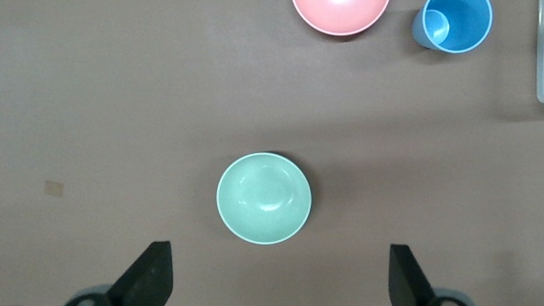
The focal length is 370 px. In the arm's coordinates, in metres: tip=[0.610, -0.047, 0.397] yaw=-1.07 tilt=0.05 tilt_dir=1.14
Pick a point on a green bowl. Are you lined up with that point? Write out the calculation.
Green bowl: at (264, 199)
Spot straight below the gripper: (306, 135)
Error right in the picture: about -0.067 m
Error up in the picture: about -0.099 m
Picture right, in the arm's axes = (cos(yaw), sin(yaw)) = (cos(-1.07), sin(-1.07)) = (0.480, -0.877)
Picture up, in the arm's axes = (-sin(yaw), cos(yaw)) = (0.877, 0.480)
Move = error right * picture right + error up * picture up = -0.067 * (0.480, -0.877) + (-0.099) * (0.877, 0.480) = (-0.119, 0.011) m
Target = tip + move = (0.610, -0.047) + (-0.119, 0.011) = (0.491, -0.036) m
Distance to move = sqrt((-0.119)^2 + 0.011^2) = 0.120 m
Lined up (within 0.02 m)? 0.120 >= 0.02, so no
